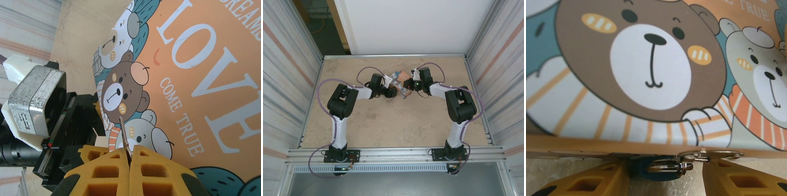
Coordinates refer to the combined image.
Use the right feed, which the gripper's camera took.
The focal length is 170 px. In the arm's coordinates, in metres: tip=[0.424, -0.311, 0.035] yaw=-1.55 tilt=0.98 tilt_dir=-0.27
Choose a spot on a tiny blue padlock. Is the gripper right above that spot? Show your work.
Tiny blue padlock: pixel (656, 170)
Spot straight below the gripper: (664, 164)
Gap right in the picture ≈ -0.011 m
Gap up in the picture ≈ -0.005 m
Picture right, in the arm's axes = (cos(yaw), sin(yaw)) = (cos(-1.55), sin(-1.55)) = (0.021, -1.000)
Picture up, in the arm's axes = (-sin(yaw), cos(yaw)) = (1.000, 0.021)
Move = gap right × picture right + gap up × picture up = -0.011 × (0.021, -1.000) + (-0.005) × (1.000, 0.021) = (-0.005, 0.011) m
New position = tip + move = (0.424, -0.311) + (-0.005, 0.011) = (0.419, -0.300) m
Distance to move = √((-0.005)² + 0.011²) = 0.012 m
Lined up (within 0.02 m)? 0.012 < 0.02, so yes
